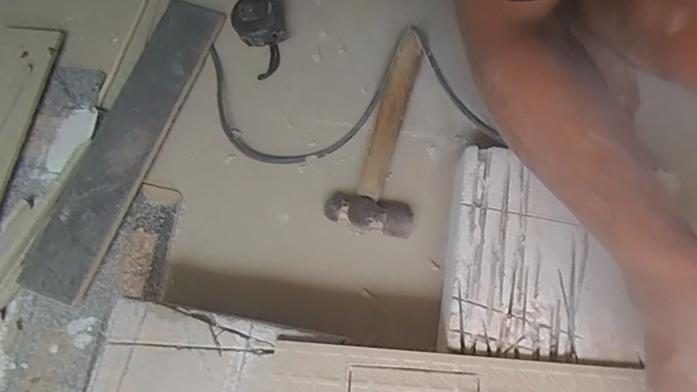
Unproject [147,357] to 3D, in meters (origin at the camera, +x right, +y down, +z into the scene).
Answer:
(-0.184, 0.147, 0.409)

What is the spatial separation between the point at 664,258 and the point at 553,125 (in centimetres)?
10.6

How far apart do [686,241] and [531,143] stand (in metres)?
0.108

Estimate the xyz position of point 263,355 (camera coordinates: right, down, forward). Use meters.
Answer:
(-0.077, 0.145, 0.408)

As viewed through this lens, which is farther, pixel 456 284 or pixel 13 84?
pixel 13 84

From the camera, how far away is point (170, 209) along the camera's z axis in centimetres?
51.7

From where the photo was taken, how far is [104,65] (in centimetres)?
56.1

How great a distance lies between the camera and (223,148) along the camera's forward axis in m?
0.537

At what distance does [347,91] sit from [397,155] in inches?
4.00

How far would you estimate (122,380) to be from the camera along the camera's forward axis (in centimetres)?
40.2

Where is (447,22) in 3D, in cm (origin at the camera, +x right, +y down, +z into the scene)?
(12.6, -22.2, 57.5)

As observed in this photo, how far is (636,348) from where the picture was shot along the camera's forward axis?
0.396 metres

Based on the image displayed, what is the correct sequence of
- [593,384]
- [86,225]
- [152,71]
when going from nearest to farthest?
[593,384] < [86,225] < [152,71]

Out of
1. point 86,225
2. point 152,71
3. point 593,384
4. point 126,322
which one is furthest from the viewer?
point 152,71

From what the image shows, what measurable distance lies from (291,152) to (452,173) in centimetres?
19.0

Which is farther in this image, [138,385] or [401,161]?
[401,161]

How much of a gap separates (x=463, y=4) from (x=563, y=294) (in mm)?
270

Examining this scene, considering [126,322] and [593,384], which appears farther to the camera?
[126,322]

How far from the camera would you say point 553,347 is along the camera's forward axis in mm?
401

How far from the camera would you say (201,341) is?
41.3cm

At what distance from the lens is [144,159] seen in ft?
1.698

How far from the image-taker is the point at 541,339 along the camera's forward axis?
1.324ft

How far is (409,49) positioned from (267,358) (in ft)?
1.256
